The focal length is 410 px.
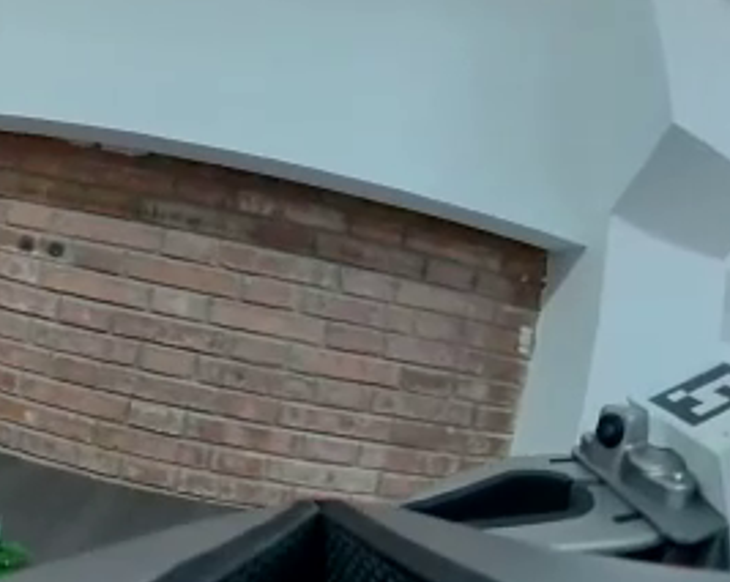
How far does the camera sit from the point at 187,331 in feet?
2.464

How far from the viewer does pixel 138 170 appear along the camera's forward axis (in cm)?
73.5

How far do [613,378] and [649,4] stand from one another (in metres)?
0.748

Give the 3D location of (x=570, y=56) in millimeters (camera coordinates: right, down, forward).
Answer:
(476, -531, 836)

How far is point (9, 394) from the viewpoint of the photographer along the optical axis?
65.2 cm

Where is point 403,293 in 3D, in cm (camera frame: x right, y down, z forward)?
(8.0, 0.6, 85.8)

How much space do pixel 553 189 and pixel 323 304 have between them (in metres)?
0.518

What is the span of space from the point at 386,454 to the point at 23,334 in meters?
0.798

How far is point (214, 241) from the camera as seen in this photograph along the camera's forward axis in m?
0.770

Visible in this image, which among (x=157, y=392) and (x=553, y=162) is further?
(x=553, y=162)

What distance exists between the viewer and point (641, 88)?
0.693 m

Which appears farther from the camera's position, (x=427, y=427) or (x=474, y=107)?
(x=427, y=427)

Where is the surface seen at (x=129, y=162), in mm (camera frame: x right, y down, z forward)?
(-468, -264, 731)

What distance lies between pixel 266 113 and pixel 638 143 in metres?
0.688

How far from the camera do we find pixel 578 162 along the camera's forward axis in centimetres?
81.9

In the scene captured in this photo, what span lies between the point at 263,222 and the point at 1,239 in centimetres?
56.2

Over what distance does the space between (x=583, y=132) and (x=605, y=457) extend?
0.841 metres

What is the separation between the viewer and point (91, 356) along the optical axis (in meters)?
0.702

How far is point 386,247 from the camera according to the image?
0.853 metres

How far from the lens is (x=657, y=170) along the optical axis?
69.7 cm

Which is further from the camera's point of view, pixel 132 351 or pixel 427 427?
pixel 427 427
